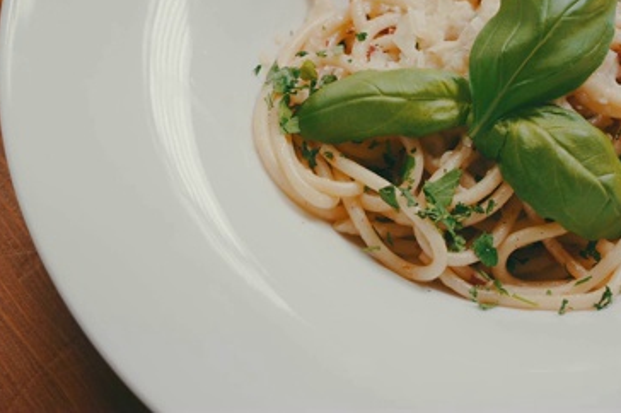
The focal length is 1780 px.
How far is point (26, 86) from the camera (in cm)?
43.3
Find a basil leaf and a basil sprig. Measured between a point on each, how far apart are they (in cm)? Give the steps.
Basil leaf: pixel (545, 31), depth ~ 45.7 cm
Basil sprig: pixel (512, 94), depth ~ 46.0 cm
Gap across the image ~ 1.8 cm
Depth gap = 46.0 - 45.7 = 0.3 cm
Total distance = sqrt(gap across the image**2 + depth gap**2) = sqrt(1.8**2 + 0.3**2) = 1.8 cm
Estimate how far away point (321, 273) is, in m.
0.450
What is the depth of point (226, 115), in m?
0.473
